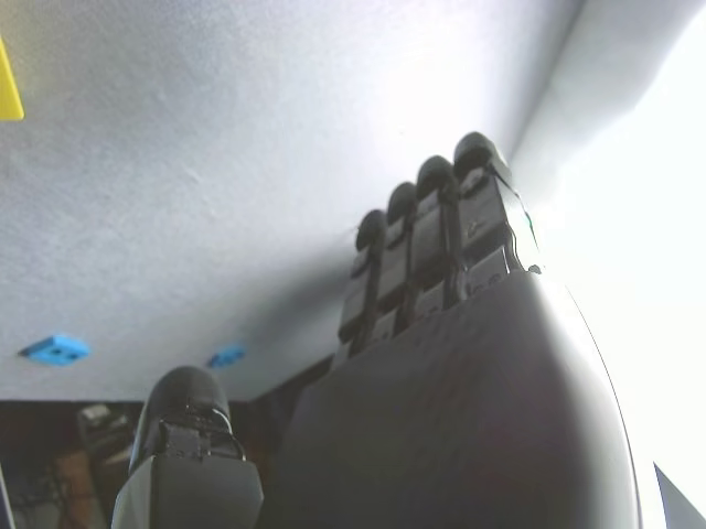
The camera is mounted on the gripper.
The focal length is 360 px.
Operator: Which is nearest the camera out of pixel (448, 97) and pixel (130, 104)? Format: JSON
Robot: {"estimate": "pixel (130, 104)"}
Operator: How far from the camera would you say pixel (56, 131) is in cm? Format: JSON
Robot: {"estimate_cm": 16}
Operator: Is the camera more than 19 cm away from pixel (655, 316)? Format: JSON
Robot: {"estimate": true}
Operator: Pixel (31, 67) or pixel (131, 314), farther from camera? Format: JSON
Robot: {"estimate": "pixel (131, 314)"}
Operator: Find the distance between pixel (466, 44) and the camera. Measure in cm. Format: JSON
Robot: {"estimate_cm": 27}
